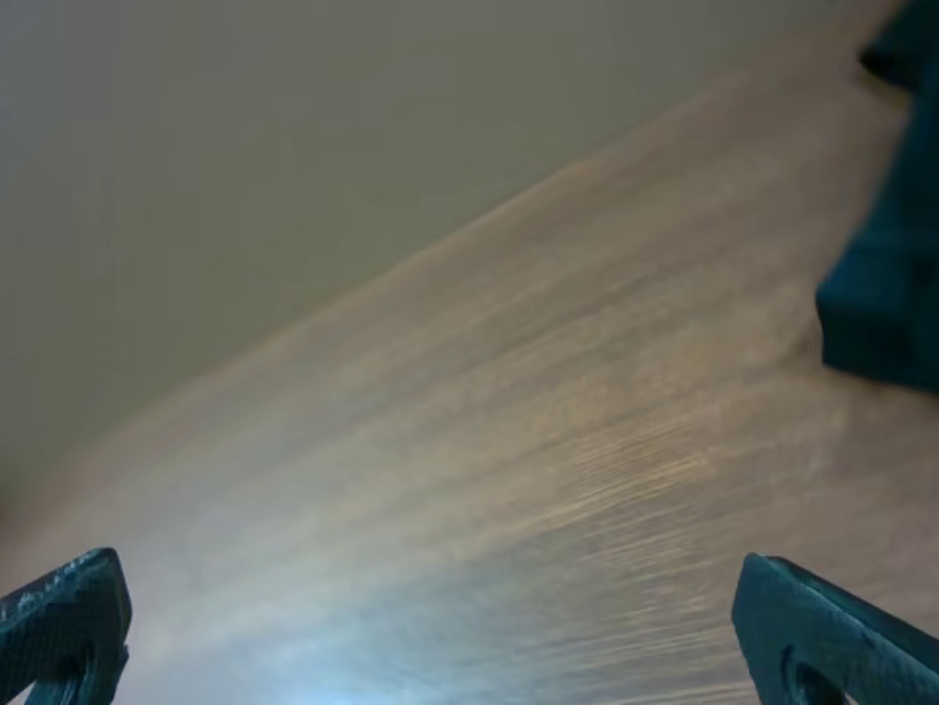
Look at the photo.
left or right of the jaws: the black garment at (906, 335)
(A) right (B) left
(A)
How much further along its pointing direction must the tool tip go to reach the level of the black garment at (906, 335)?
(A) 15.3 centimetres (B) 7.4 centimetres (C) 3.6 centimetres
(A)
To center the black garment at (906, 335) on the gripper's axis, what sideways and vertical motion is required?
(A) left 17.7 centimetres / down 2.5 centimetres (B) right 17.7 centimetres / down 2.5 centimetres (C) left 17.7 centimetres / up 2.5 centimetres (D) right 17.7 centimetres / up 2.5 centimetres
(B)
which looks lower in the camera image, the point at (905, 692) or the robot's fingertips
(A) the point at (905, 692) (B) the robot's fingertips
(A)
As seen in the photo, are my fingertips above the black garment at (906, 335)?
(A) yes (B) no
(B)
